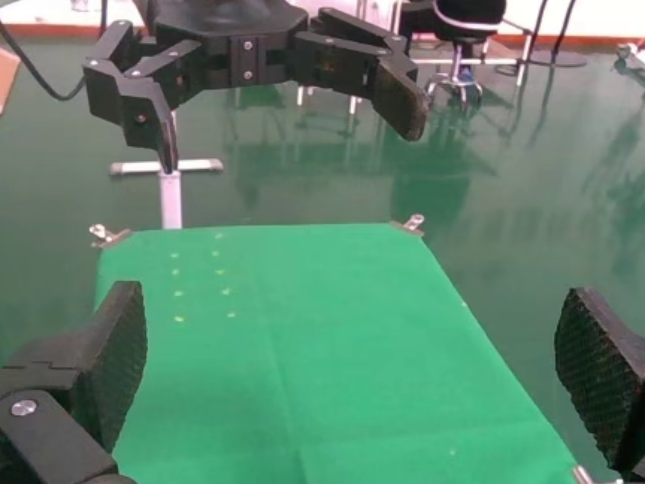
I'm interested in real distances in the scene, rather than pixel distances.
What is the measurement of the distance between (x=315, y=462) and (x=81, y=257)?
162.2cm

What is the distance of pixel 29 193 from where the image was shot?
2.541m

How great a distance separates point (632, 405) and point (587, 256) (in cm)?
268.1

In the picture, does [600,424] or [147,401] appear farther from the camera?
[147,401]

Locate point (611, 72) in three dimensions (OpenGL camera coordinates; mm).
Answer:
(2036, 1192, -4645)

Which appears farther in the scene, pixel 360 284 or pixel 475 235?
pixel 475 235

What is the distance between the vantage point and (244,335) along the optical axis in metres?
0.961

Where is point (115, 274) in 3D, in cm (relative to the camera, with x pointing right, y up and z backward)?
(-35.1, -5.5, -110.0)

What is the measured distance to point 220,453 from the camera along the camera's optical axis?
766 mm

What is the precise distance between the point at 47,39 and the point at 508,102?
3019 millimetres

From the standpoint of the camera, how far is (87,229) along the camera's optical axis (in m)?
2.312

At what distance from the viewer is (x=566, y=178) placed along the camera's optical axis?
3191 millimetres

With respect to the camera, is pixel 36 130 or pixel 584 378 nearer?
pixel 584 378

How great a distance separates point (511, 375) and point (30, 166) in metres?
2.446

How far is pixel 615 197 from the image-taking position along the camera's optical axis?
3.040 meters

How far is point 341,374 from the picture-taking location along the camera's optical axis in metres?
0.892

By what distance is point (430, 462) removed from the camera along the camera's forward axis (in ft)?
2.497

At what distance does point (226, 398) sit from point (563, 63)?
4.634 metres

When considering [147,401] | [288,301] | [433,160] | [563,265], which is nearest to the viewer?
[147,401]

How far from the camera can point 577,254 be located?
2613mm

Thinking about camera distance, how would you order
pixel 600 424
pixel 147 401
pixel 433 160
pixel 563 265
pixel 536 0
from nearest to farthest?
1. pixel 600 424
2. pixel 147 401
3. pixel 563 265
4. pixel 433 160
5. pixel 536 0

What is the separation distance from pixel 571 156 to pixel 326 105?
143.6cm

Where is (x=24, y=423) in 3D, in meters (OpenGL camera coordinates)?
(-0.044, -0.027, -0.095)
